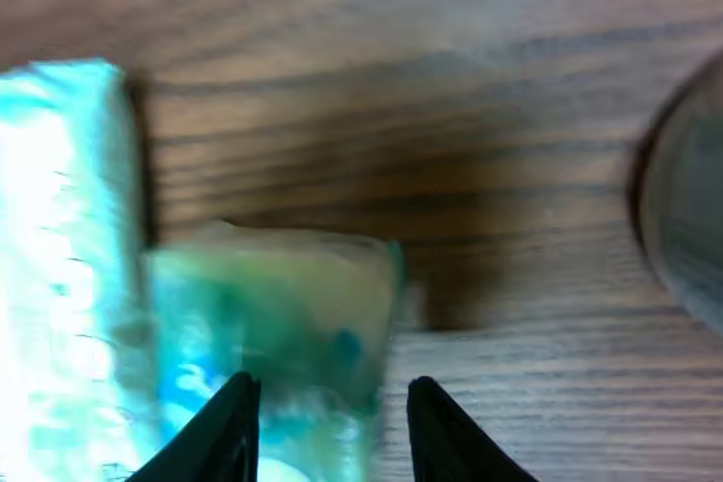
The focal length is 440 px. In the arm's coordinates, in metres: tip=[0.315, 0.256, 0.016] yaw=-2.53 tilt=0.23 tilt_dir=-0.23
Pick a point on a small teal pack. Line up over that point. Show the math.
Small teal pack: pixel (276, 336)
Where the gripper would land: (344, 398)
Offset right in the picture ≈ -0.014 m
Offset up in the picture ≈ 0.015 m
Picture right, in the arm's axes = (cos(yaw), sin(yaw)) = (cos(-2.53), sin(-2.53)) = (-0.819, -0.574)
Picture up, in the arm's axes = (-sin(yaw), cos(yaw)) = (0.574, -0.819)
Move = offset right × picture right + offset up × picture up = -0.014 × (-0.819, -0.574) + 0.015 × (0.574, -0.819) = (0.020, -0.004) m
Target = tip + move = (0.315, 0.256) + (0.020, -0.004) = (0.335, 0.252) m
Distance to move = √(0.020² + (-0.004)²) = 0.02040 m
Already lined up (within 0.02 m)? 0.02040 ≥ 0.02, so no
